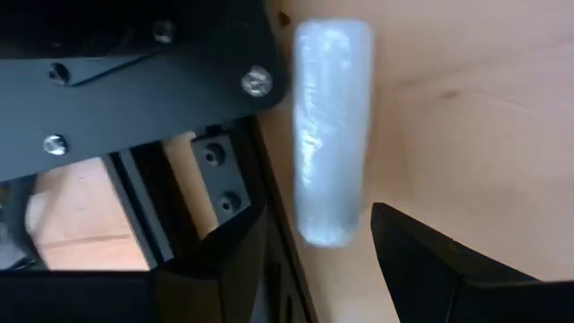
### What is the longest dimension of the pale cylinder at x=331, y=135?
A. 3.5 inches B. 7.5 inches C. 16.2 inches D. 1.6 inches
A. 3.5 inches

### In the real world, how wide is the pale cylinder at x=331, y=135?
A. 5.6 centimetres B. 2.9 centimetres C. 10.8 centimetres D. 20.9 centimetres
B. 2.9 centimetres

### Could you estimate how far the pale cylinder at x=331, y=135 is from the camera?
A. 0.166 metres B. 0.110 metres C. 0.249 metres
B. 0.110 metres

